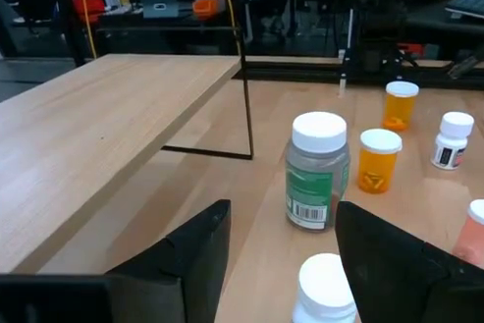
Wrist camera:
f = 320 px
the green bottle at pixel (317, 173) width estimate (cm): 6.1
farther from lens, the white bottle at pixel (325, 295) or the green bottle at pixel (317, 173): green bottle
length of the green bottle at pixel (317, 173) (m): 0.126
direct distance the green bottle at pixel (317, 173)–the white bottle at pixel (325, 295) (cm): 13.0
